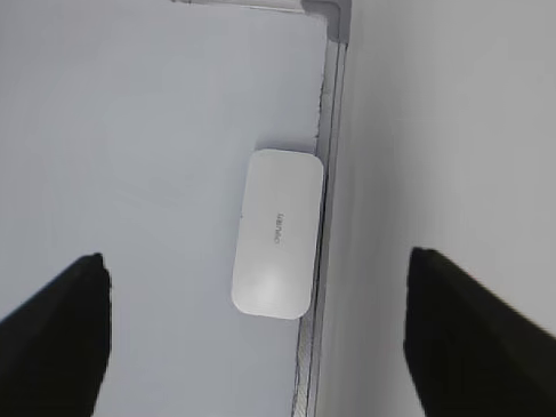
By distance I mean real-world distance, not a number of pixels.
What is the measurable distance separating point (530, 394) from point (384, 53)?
456mm

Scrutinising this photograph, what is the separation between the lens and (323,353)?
1.483ft

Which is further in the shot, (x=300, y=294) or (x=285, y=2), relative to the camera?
(x=285, y=2)

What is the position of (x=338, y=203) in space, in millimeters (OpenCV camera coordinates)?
(51, -4, 472)

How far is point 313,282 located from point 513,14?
0.973 ft

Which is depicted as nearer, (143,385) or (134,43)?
(143,385)

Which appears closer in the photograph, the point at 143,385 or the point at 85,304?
the point at 85,304

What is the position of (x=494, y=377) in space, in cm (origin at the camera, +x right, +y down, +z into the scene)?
(3.0, 2.3, 8.1)

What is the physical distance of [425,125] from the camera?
0.481 metres

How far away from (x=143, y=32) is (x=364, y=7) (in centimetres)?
20.2

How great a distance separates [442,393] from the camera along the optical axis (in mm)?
103

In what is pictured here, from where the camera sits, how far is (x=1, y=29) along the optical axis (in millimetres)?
500

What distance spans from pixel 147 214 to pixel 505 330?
40.7 cm

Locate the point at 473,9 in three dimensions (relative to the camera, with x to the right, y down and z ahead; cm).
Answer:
(17.4, -17.8, 49.9)

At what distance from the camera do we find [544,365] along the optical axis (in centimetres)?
7.8

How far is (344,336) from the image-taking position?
45.4 cm

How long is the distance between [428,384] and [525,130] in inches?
16.66

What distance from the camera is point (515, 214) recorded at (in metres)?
0.468

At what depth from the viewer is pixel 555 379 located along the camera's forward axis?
0.244 ft

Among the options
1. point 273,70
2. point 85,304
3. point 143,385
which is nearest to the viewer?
point 85,304

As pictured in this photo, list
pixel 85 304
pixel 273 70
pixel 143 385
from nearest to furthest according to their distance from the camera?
pixel 85 304 < pixel 143 385 < pixel 273 70

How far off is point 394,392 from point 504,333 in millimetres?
384

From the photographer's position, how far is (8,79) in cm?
49.0
